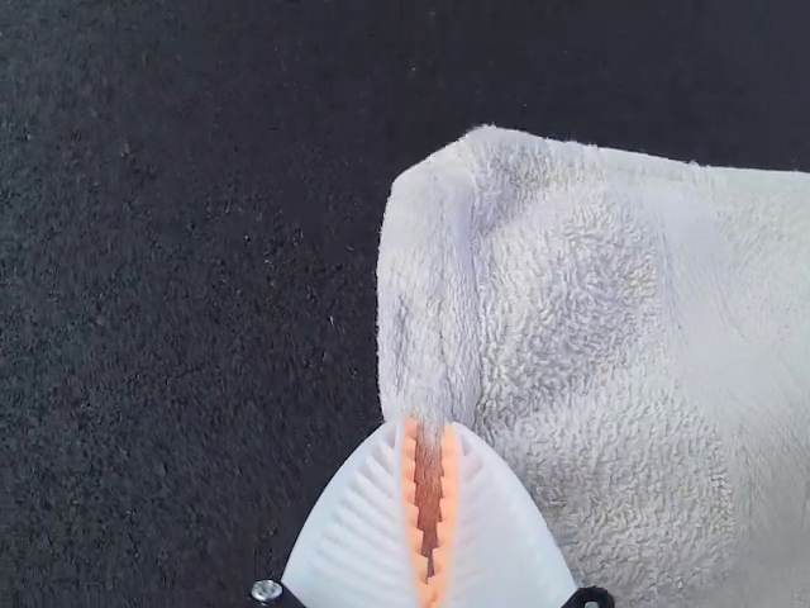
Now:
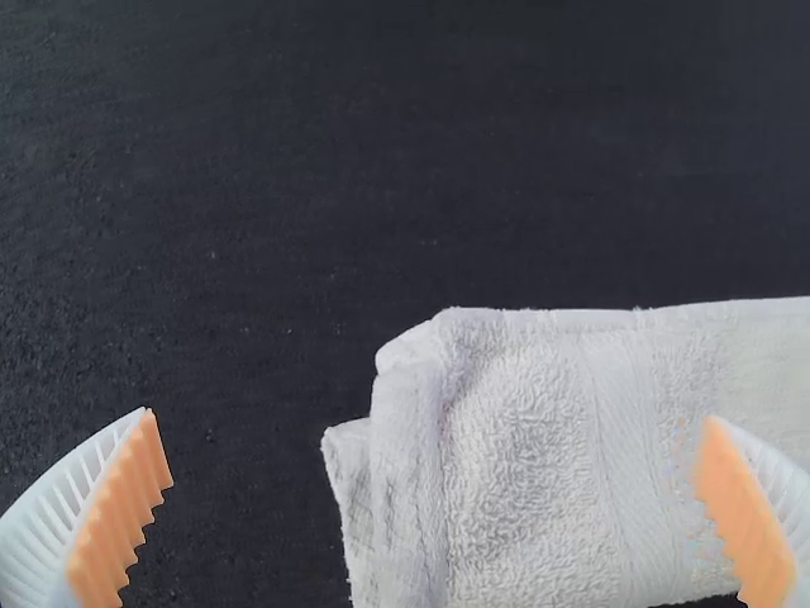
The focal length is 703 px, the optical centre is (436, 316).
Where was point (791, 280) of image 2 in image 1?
out of view
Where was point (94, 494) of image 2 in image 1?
moved
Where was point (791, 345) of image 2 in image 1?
out of view
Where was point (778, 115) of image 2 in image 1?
out of view
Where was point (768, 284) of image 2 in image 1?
out of view
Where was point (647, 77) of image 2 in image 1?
out of view
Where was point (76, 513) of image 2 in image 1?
moved
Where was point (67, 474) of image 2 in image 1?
on the gripper
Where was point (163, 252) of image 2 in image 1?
out of view
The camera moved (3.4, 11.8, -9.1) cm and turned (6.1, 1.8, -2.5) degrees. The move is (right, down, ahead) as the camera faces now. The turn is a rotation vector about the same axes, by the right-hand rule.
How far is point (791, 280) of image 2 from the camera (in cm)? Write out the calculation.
In image 1: out of view, so can't triangulate
Depth by eye: about 25.1 cm
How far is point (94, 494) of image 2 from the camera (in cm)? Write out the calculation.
In image 1: it moved, so can't triangulate
Depth by eye: about 9.6 cm
